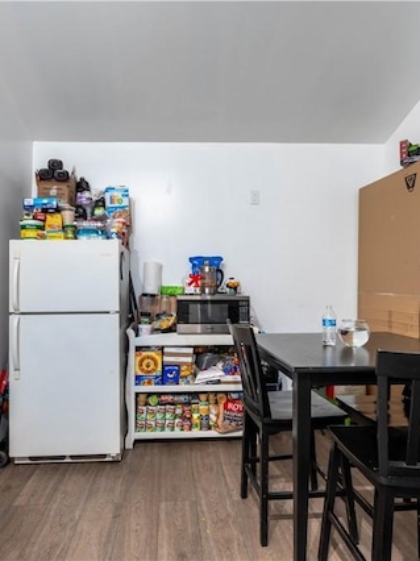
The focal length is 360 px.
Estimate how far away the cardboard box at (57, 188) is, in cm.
286.0
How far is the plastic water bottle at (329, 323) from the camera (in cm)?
173.8
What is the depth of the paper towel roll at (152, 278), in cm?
318.4
